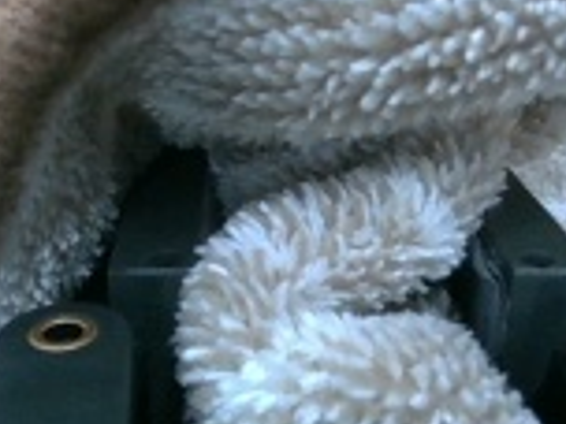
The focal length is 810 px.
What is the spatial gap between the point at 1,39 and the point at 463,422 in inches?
2.07

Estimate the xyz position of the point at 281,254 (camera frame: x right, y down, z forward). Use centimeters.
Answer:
(0.0, 0.4, 7.7)

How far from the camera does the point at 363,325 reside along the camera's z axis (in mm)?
75

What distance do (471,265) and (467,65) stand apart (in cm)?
2.1

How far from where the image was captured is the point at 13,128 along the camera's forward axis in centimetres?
7.4

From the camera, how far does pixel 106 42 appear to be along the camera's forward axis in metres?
0.075

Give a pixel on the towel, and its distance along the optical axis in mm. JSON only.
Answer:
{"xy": [87, 65], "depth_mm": 76}

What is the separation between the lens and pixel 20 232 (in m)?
0.082

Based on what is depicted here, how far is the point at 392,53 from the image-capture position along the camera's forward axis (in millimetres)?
73

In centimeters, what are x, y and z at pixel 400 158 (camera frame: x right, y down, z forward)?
(1.2, -0.5, 8.3)

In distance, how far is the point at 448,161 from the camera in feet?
0.272

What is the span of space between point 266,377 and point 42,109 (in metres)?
0.032

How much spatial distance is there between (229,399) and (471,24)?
39 mm

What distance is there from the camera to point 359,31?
0.072 metres

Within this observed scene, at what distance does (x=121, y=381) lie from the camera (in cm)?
6.6
